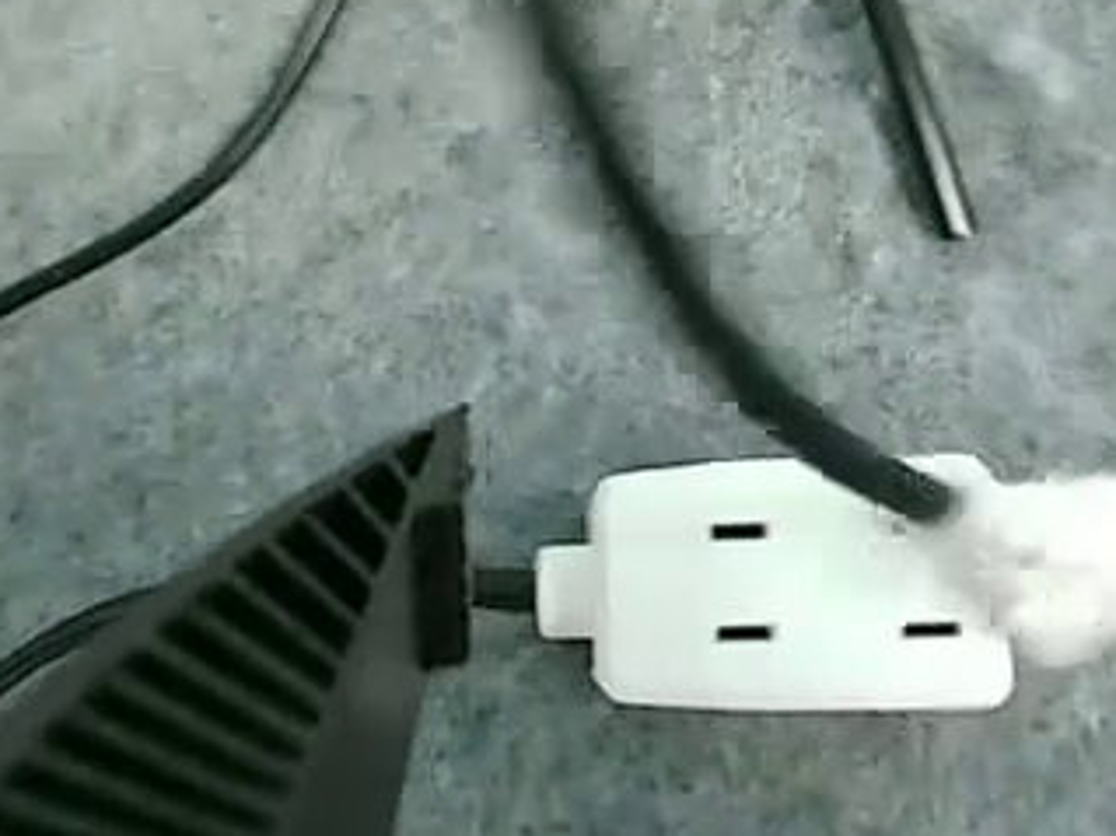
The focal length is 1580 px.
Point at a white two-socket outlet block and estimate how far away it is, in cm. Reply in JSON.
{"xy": [732, 585], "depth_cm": 18.9}
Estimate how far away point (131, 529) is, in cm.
22.3
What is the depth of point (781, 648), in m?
0.187
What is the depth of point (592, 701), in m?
0.207
